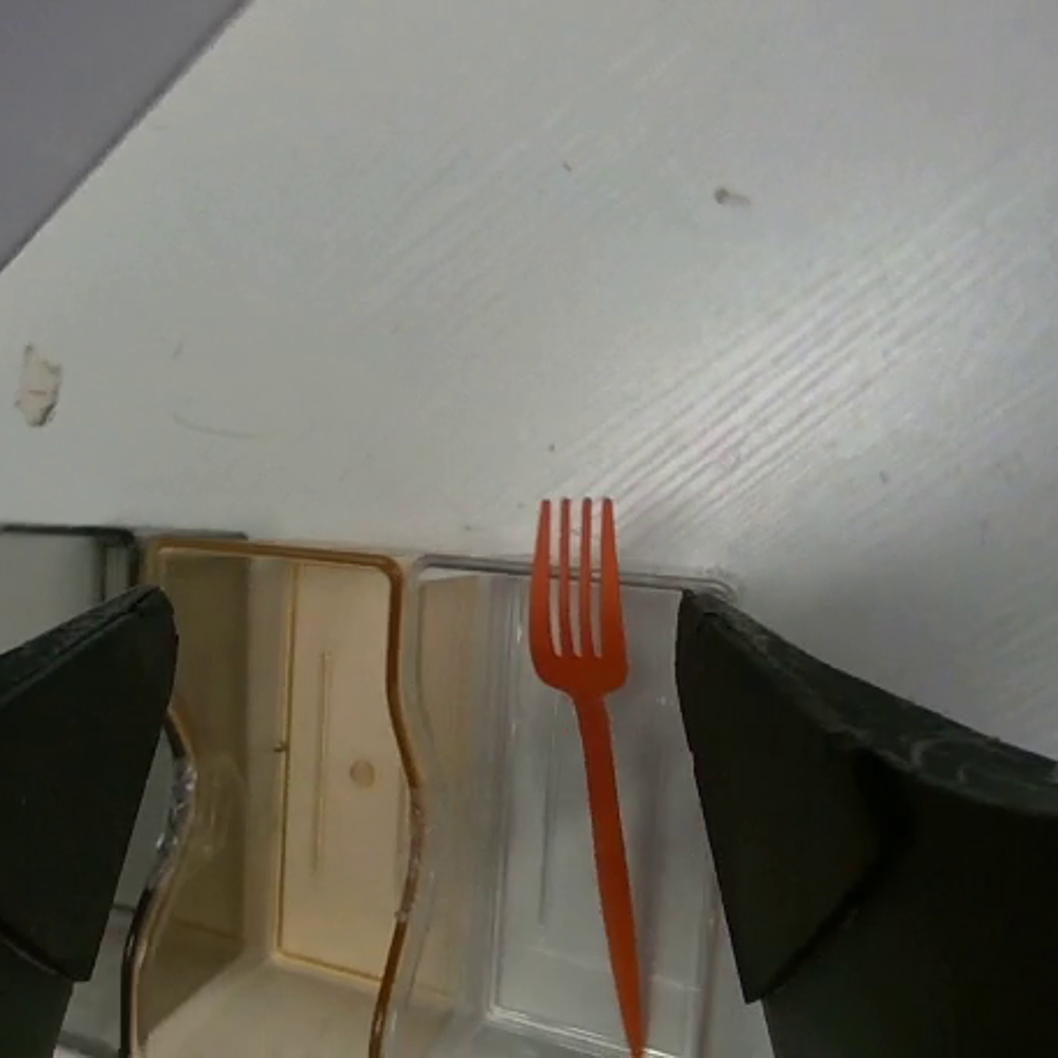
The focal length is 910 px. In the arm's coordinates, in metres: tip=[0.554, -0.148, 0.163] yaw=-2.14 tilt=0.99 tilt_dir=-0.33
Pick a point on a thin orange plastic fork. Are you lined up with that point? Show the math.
Thin orange plastic fork: at (588, 669)
Where the gripper would land if it went straight down: (535, 600)
Error right in the image ≈ 0.011 m
Error up in the image ≈ -0.017 m
Image right, in the arm's axes = (cos(yaw), sin(yaw)) = (cos(-2.14), sin(-2.14)) = (-0.539, -0.842)
Image up, in the arm's axes = (-sin(yaw), cos(yaw)) = (0.842, -0.539)
Move = error right × image right + error up × image up = 0.011 × (-0.539, -0.842) + (-0.017) × (0.842, -0.539) = (-0.020, 0.000) m
Goal = tip + move = (0.554, -0.148) + (-0.020, 0.000) = (0.534, -0.148) m
Distance to move = √((-0.020)² + 0.000²) = 0.02000 m
Lined up (within 0.02 m)? 0.02000 ≥ 0.02, so no
